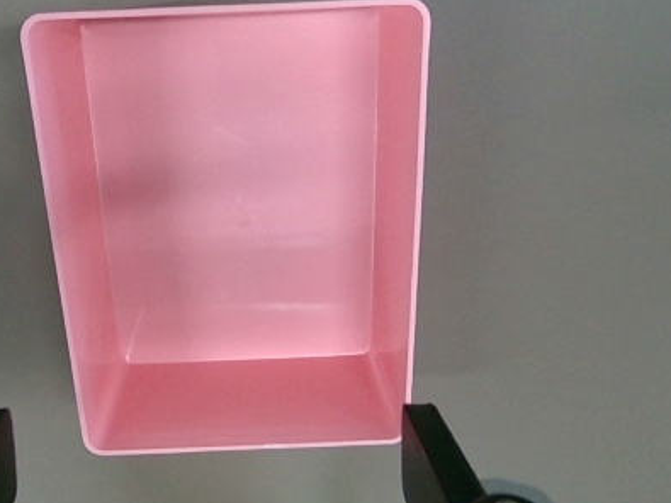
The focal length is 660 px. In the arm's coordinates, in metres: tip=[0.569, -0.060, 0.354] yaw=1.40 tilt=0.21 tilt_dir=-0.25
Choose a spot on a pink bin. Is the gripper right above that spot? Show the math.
Pink bin: at (231, 148)
Where the gripper would land: (240, 107)
Offset right in the picture: about -0.006 m
Offset up in the picture: about -0.034 m
Picture right, in the arm's axes = (cos(yaw), sin(yaw)) = (cos(1.40), sin(1.40)) = (0.170, 0.985)
Picture up, in the arm's axes = (-sin(yaw), cos(yaw)) = (-0.985, 0.170)
Move = offset right * picture right + offset up * picture up = -0.006 * (0.170, 0.985) + (-0.034) * (-0.985, 0.170) = (0.032, -0.012) m
Goal = tip + move = (0.569, -0.060) + (0.032, -0.012) = (0.601, -0.072) m
Distance to move = sqrt(0.032^2 + (-0.012)^2) = 0.034 m
Lined up (within 0.02 m)? 0.034 >= 0.02, so no
